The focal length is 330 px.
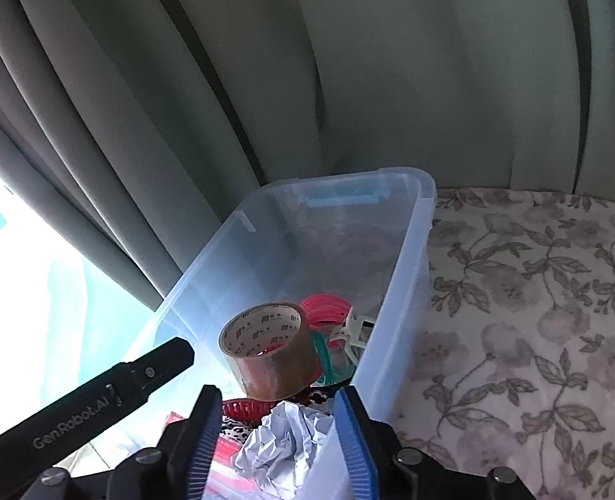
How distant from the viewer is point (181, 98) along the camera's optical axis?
1.214 ft

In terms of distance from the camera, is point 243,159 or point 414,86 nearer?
point 414,86

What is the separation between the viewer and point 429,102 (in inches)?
15.55

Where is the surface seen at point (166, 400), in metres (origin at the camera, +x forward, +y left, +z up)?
(0.273, 0.135, -0.142)

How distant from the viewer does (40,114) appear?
21.5 cm

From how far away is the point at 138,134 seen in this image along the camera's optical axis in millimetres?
288

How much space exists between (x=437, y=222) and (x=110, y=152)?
43.0 cm

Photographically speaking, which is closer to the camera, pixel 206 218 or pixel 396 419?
pixel 396 419

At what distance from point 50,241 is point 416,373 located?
1349 millimetres

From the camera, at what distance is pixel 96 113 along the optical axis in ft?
0.818

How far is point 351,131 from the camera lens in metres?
0.485

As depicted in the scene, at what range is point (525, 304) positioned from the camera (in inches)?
12.25

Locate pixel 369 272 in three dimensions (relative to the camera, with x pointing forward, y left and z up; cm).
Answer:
(44.2, -8.5, -2.8)

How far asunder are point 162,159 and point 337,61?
0.857ft

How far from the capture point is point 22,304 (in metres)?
0.926

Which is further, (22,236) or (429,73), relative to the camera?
(22,236)

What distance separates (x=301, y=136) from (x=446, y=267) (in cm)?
28.7

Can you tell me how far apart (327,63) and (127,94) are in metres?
0.261

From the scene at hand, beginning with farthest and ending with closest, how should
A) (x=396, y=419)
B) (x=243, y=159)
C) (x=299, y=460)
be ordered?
(x=243, y=159), (x=396, y=419), (x=299, y=460)

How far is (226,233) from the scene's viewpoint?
33.4cm

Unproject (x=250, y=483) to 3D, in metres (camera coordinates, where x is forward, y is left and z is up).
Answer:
(0.210, 0.042, -0.182)

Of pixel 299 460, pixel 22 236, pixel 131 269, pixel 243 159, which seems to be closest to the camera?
pixel 299 460

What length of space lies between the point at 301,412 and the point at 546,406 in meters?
0.233
